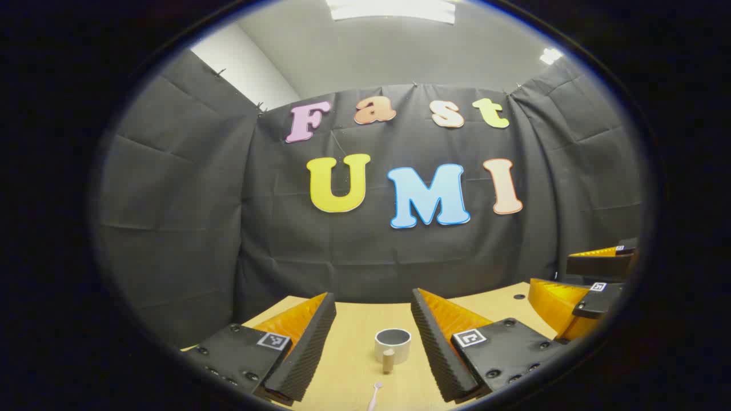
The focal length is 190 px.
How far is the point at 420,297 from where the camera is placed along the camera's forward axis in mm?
119

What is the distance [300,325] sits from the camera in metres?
0.082

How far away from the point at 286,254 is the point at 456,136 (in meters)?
1.070

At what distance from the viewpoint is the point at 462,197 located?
727 mm

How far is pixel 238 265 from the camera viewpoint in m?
0.810

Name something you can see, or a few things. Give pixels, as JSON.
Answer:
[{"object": "counter", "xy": [354, 365]}, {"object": "toothbrush", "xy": [373, 401]}, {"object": "cup", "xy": [393, 344]}]

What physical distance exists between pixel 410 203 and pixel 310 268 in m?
0.571

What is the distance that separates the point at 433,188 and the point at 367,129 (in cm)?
46.1

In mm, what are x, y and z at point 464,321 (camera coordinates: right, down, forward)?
(55, 71, 74)

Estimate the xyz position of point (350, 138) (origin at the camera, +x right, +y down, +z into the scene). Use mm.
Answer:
(-82, -410, 843)

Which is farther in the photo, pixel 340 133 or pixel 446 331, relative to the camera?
pixel 340 133

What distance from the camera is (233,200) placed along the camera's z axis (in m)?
0.829

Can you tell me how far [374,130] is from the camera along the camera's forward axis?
0.826 meters

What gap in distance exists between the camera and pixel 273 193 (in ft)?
2.802

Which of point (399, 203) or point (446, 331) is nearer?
point (446, 331)

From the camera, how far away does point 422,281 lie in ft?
2.364

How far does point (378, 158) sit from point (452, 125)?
445 millimetres
